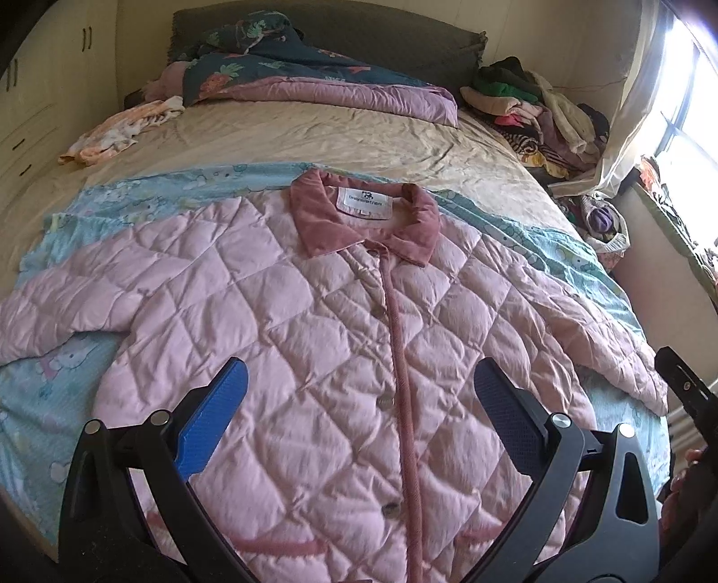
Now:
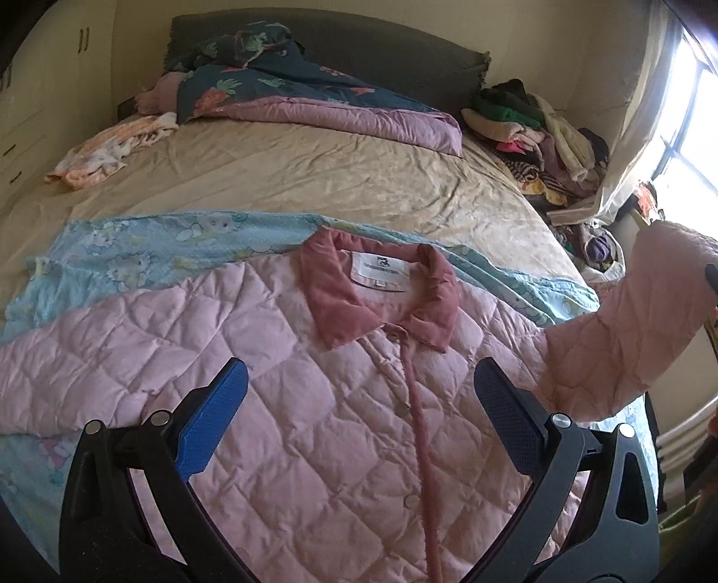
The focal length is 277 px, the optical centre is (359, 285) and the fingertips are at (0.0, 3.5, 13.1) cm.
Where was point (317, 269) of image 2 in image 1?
[304, 196]
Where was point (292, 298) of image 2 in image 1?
[281, 218]
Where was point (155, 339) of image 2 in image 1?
[156, 253]
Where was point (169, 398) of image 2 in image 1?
[161, 295]
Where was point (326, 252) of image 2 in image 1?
[314, 183]
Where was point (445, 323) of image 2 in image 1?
[425, 243]
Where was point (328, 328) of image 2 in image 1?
[311, 240]
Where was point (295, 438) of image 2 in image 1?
[270, 329]
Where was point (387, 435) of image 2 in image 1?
[362, 332]
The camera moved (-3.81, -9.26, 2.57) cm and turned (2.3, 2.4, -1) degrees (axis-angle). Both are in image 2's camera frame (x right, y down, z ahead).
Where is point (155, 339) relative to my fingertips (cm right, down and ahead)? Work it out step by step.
In image 1: (156, 253)
Lens distortion: too large to triangulate
Depth ≈ 23.9 cm
Right of the camera ≈ -22.4 cm
Down from the camera ≈ 5.9 cm
From the fingertips = (right, down, depth) - fingertips = (-22.4, 5.9, 23.9) - (0.0, 3.5, 13.1) = (-22.4, 2.4, 10.8) cm
If I closed now, would that point be between the fingertips? no
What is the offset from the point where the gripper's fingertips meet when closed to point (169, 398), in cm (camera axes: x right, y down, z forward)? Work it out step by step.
In image 1: (161, 295)
Lens distortion: too large to triangulate
Depth ≈ 20.5 cm
Right of the camera ≈ -18.3 cm
Down from the camera ≈ 10.9 cm
From the fingertips = (right, down, depth) - fingertips = (-18.3, 10.9, 20.5) - (0.0, 3.5, 13.1) = (-18.3, 7.4, 7.4) cm
If I closed now, would that point be between the fingertips? no
